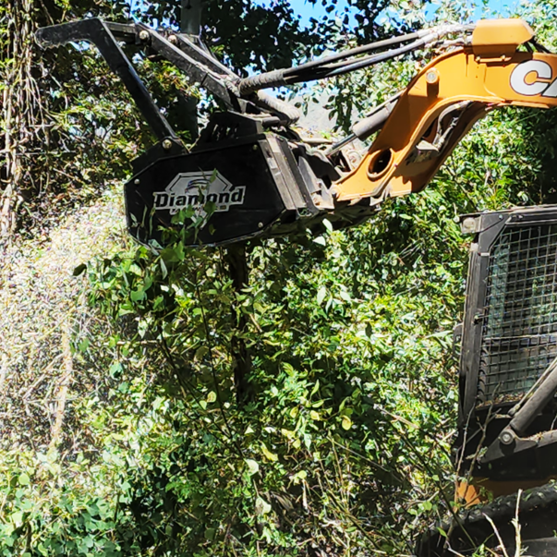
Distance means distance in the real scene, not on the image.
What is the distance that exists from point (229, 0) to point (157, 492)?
33.4 ft

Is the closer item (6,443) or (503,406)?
(503,406)

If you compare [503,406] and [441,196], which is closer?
[503,406]

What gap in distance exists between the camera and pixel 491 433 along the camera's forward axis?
4887mm

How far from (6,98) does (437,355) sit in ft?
14.4

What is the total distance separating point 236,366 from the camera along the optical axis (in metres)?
4.50

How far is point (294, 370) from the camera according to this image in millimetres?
4379

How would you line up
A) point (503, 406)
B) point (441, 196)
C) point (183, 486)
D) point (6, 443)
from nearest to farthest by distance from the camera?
point (183, 486)
point (503, 406)
point (6, 443)
point (441, 196)

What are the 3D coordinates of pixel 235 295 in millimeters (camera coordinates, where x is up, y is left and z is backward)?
(-77, 198, -4453)

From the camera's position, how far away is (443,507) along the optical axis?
4868mm

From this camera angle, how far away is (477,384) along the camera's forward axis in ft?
16.1

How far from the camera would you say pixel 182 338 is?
433 cm

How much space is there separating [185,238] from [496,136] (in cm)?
543

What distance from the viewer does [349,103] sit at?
9167 millimetres

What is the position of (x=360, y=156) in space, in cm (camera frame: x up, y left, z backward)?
(59, -40, -463)

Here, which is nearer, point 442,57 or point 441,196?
point 442,57

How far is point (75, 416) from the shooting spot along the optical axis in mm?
6021

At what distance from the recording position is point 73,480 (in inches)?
209

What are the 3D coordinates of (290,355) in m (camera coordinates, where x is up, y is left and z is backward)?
(-0.36, -0.06, -4.51)

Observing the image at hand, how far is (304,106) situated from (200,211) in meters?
7.37

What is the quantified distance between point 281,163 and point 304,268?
4.71ft

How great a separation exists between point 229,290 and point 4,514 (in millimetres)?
1380

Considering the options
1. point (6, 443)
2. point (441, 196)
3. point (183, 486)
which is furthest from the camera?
point (441, 196)
